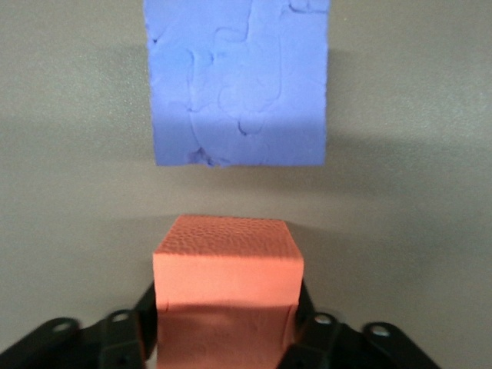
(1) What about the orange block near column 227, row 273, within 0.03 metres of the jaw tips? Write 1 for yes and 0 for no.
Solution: 0
